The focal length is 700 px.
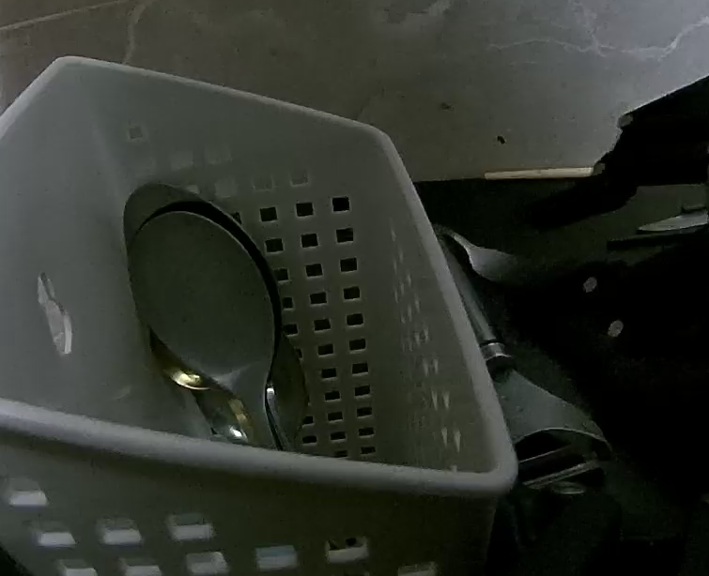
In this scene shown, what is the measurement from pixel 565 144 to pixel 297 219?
289 millimetres

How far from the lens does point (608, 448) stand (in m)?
0.25

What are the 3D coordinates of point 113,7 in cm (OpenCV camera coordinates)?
(-13.9, -16.7, 37.5)

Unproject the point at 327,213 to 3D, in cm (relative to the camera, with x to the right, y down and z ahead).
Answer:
(-0.7, -1.9, 17.9)

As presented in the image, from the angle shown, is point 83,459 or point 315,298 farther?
point 315,298

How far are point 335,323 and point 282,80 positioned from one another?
257mm

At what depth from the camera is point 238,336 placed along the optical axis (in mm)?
174

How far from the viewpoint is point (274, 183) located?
176 mm

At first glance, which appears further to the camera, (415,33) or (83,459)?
(415,33)

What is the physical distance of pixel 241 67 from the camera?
39.8 cm

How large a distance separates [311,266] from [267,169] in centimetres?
2.9

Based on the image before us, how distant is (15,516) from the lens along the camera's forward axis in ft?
0.28

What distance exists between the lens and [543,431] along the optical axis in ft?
0.81

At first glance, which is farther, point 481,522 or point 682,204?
point 682,204

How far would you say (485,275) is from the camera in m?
0.34

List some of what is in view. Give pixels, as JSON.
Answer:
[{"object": "white perforated basket", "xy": [31, 297]}]

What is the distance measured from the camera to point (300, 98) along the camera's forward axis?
0.41 m

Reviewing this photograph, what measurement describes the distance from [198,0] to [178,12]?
0.01 meters
